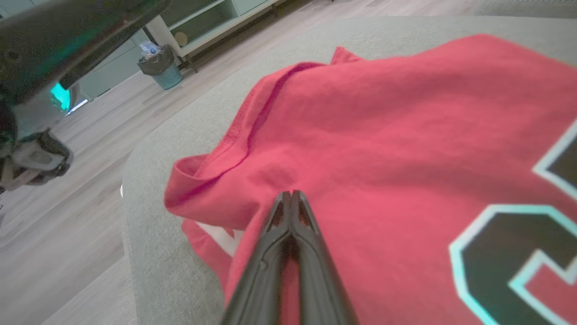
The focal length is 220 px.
Input: The spot at pixel (342, 44) and the spot at pixel (267, 65): which is further from the camera? Answer in a sentence.
Output: Of the spot at pixel (342, 44) and the spot at pixel (267, 65), the one sitting further away is the spot at pixel (267, 65).
Input: Work out how far the garment located at (383, 136) is from the camera's viewpoint. Answer in a sentence. Don't guess: give "missing" if it isn't shown.
Output: As far as I can tell, the garment located at (383, 136) is 9.6 centimetres from the camera.
Input: i need the depth for the spot at pixel (328, 188)
Answer in a sentence.
Output: The scene depth at the spot at pixel (328, 188) is 9.8 centimetres.
Input: What's the depth of the bin in this frame? Answer in a sentence. Don't guess: give "missing" if it isn't shown.
Output: The camera sees the bin at a depth of 159.4 centimetres.
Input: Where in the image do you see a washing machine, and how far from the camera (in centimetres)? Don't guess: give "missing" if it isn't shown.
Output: missing
